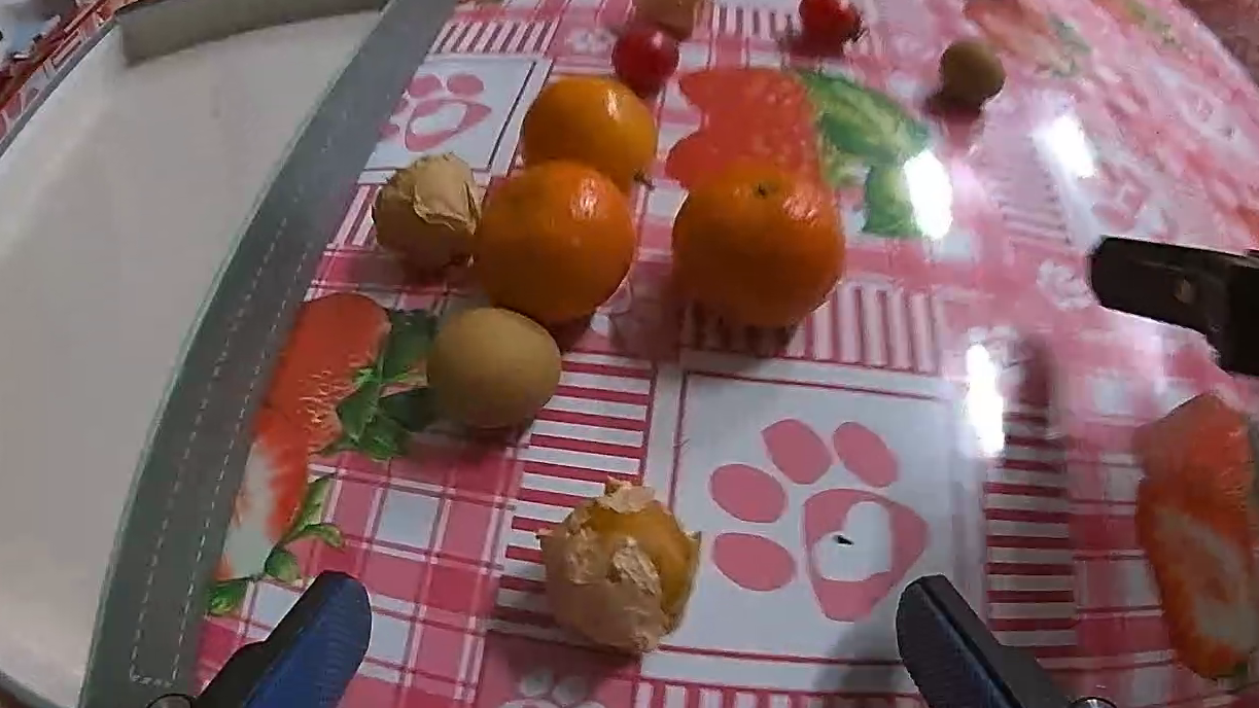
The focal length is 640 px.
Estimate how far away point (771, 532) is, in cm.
12.6
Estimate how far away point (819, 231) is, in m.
0.126
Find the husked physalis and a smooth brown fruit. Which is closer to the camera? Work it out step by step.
Husked physalis: pixel (622, 567), depth ≈ 9.7 cm
Smooth brown fruit: pixel (493, 366), depth ≈ 12.2 cm
Compare the depths: 9.7 < 12.2
Closer to the camera: husked physalis
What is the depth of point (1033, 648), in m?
0.110
